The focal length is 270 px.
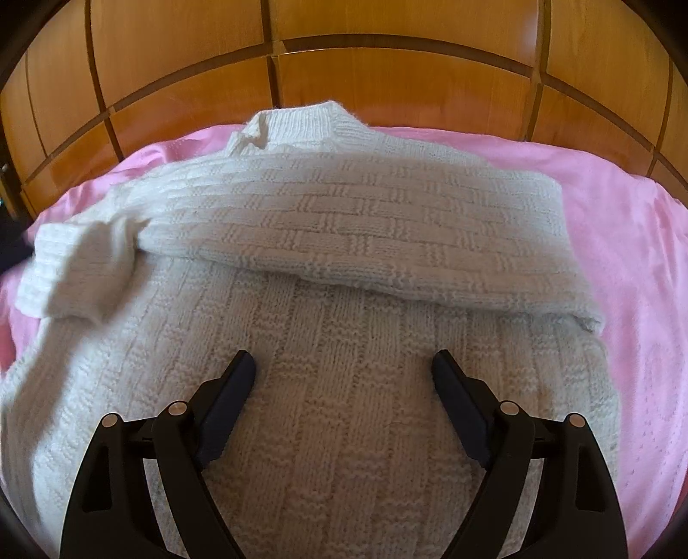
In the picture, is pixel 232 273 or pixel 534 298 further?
pixel 232 273

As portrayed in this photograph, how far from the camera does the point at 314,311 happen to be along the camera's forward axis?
0.428ft

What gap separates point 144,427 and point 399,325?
0.381ft

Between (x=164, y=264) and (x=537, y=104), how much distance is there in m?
0.51

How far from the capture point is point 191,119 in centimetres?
33.3

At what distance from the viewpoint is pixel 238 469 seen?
3.49 inches

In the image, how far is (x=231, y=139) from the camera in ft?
0.70

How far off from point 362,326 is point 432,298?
3.5 cm

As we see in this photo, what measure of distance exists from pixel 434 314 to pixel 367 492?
8.7 cm

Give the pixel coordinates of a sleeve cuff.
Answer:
(65, 275)

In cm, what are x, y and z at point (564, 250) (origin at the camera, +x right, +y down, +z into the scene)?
(13.9, -2.2, 12.4)

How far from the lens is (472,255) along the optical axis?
0.411 feet

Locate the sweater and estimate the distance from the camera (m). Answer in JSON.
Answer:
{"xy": [344, 430], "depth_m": 0.099}

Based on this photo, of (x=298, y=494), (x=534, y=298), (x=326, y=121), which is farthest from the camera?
(x=326, y=121)

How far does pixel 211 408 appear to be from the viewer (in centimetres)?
7.2

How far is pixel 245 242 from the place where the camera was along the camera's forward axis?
0.13 metres

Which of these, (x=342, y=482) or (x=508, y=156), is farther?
(x=508, y=156)

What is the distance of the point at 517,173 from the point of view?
0.16 meters

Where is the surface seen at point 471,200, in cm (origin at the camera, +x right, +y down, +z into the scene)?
(8.2, -5.5, 15.2)
